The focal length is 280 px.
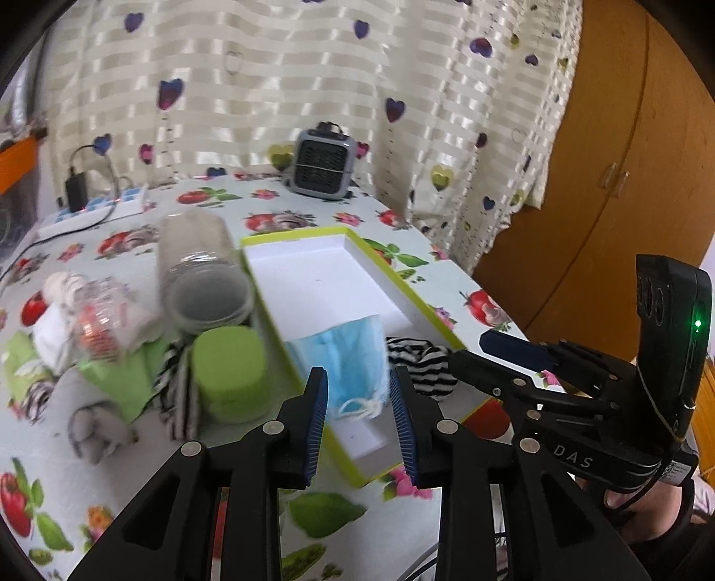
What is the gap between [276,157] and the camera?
54.6 cm

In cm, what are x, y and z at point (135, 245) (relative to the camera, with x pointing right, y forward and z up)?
(-31.2, 28.9, 8.2)

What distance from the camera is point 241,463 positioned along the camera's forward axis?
60 millimetres

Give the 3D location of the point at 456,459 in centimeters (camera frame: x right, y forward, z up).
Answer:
(2.7, 6.3, -4.2)

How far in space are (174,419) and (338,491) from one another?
12.1 centimetres

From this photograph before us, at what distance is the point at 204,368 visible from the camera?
14.4 cm

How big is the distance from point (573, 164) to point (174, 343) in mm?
1096

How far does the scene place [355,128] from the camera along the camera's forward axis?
57.2 centimetres

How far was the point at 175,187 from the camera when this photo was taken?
17.47 inches

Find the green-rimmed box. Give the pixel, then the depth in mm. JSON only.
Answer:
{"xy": [405, 290], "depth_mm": 301}

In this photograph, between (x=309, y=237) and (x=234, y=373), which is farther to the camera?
(x=309, y=237)

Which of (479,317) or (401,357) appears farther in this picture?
(479,317)

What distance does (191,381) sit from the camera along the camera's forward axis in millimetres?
145

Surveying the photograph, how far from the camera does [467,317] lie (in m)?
0.339

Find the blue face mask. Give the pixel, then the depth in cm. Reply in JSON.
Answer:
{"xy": [342, 357], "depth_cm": 21.8}

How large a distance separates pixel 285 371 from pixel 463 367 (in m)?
0.143

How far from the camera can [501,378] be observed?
5.29 inches

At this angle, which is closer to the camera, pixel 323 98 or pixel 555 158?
pixel 323 98

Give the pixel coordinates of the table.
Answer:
(45, 468)

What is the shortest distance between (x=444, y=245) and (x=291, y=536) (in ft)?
3.491
